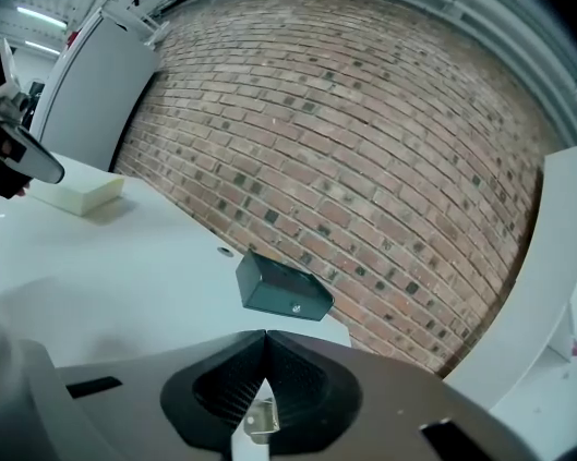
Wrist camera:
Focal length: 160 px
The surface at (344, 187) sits 20 in from the camera.
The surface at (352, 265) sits 20 in from the camera.
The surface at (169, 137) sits 26 in from the camera.
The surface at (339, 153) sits 20 in from the camera.
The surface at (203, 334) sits 8 in from the camera.
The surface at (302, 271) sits 20 in from the camera.
